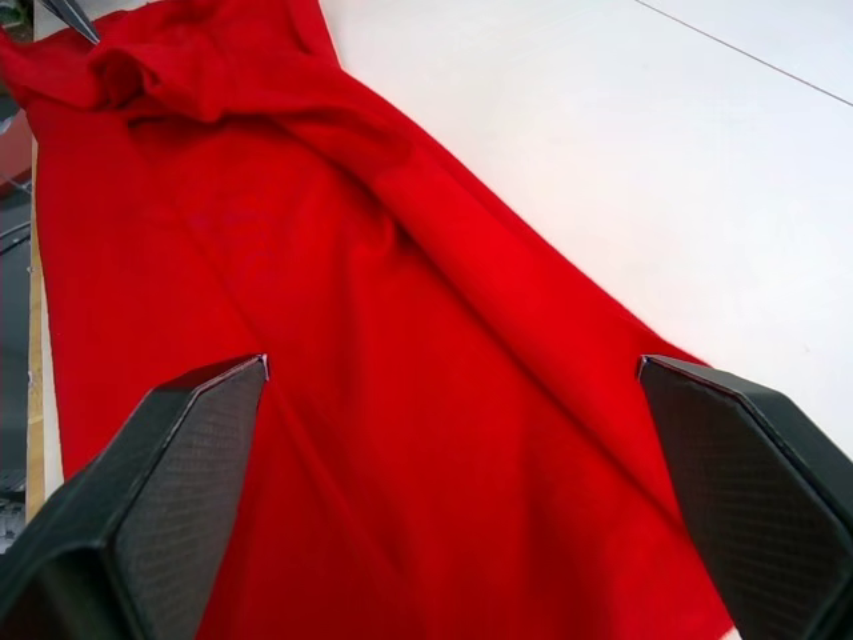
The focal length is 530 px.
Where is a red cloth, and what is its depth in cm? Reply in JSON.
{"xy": [457, 476], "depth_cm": 15.0}
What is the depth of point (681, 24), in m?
0.334
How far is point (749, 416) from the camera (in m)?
0.068
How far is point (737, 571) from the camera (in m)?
0.071
